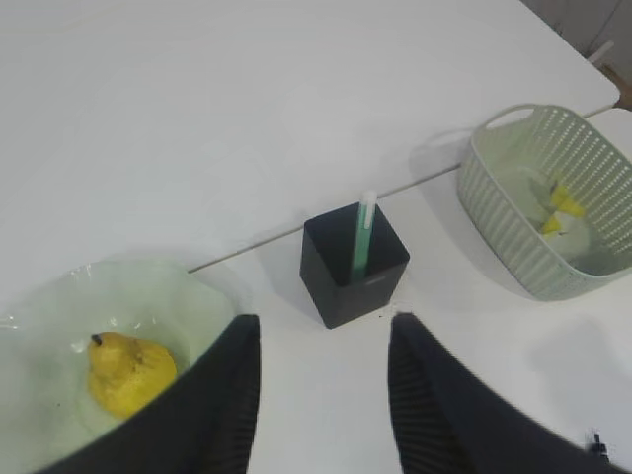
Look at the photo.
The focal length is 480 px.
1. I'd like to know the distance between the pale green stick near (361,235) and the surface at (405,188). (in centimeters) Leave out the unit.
18.7
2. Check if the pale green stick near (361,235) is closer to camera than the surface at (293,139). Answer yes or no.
yes
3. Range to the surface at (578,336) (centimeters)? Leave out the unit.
51.0
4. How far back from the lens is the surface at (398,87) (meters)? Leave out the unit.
0.698
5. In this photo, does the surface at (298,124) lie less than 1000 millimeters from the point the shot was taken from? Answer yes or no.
yes
